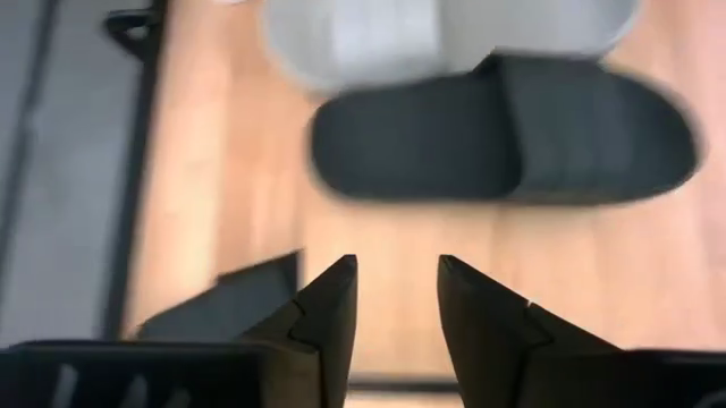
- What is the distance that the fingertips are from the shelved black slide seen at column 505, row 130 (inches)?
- 6.2 inches.
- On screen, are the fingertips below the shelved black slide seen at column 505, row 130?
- Yes.
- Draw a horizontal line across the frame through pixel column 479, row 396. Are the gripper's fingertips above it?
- Yes.
